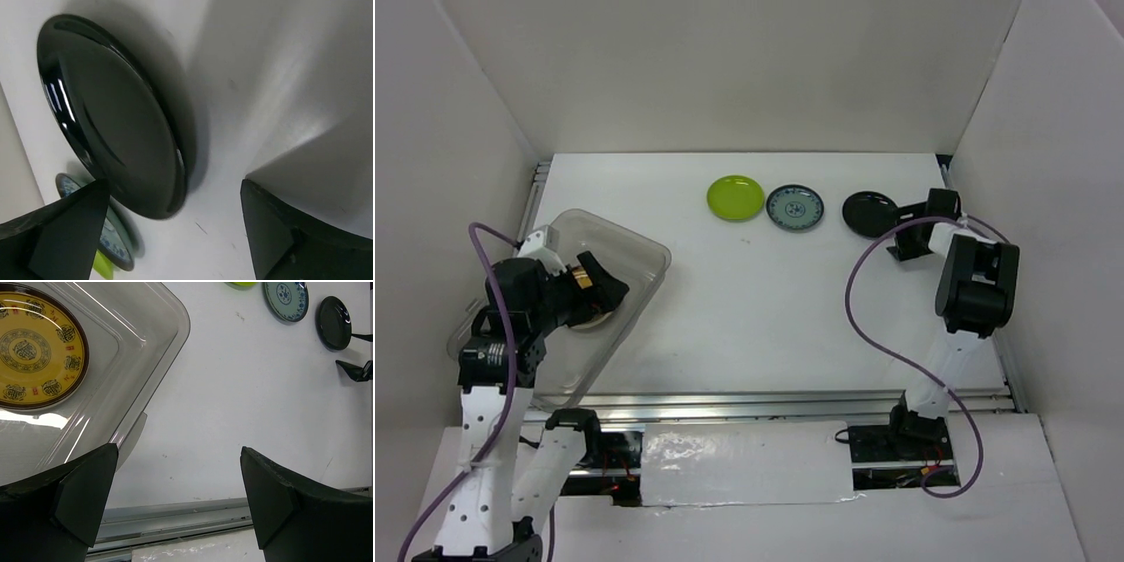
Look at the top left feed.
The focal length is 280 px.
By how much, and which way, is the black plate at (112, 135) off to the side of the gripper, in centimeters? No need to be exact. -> left by 5 cm
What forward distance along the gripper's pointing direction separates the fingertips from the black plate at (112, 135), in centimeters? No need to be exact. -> 6 cm
